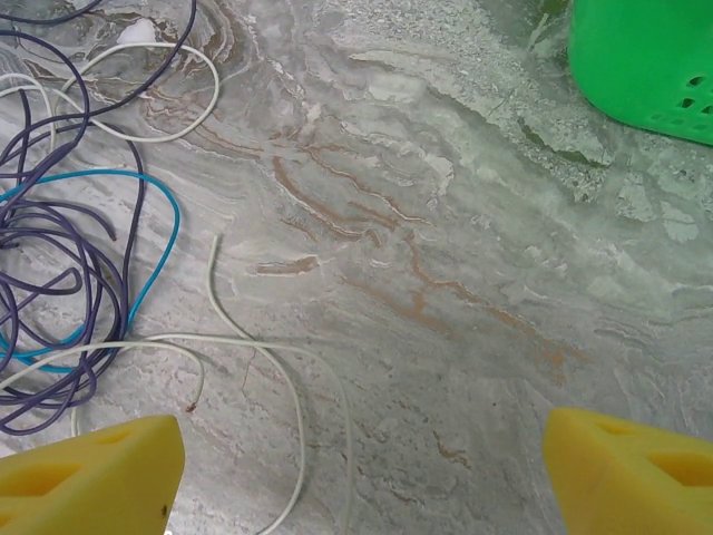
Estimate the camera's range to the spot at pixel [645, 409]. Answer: about 14.4 cm
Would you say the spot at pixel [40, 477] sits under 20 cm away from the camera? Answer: yes
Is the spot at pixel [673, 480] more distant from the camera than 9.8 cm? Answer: no
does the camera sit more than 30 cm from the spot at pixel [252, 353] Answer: no
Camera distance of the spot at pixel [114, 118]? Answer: about 20.2 cm
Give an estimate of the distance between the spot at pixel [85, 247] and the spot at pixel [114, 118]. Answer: about 6.5 cm
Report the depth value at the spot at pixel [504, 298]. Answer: about 15.9 cm
